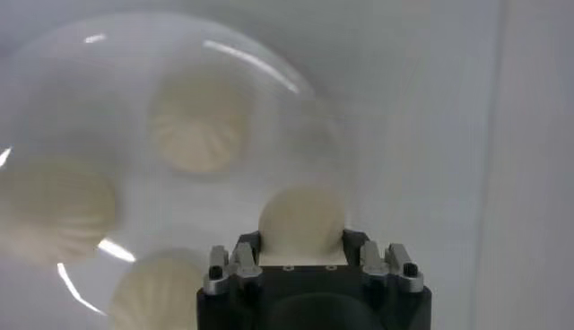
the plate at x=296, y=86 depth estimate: 0.269 meters
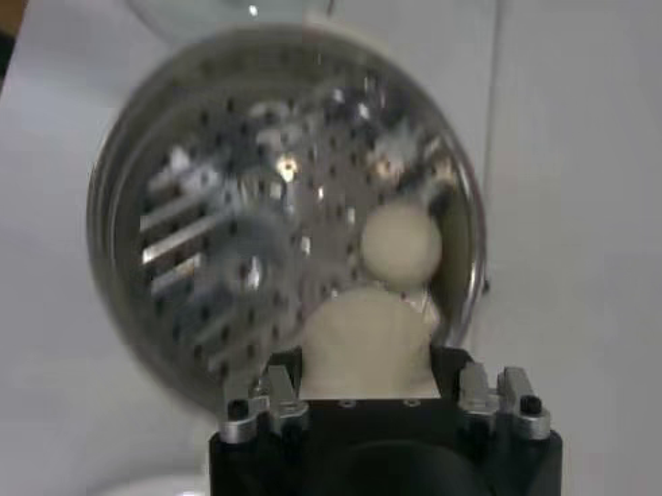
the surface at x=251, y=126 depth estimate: 0.386 meters
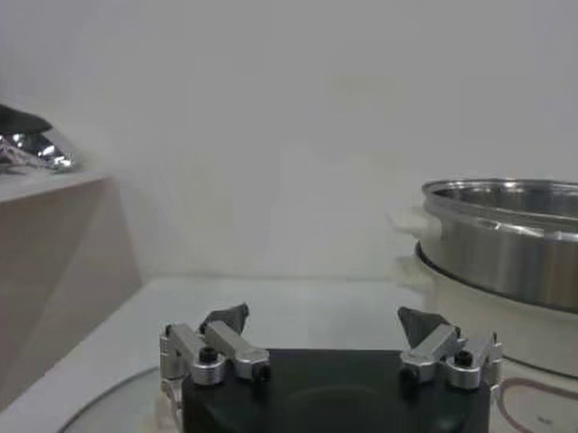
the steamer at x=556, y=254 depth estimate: 0.286 meters
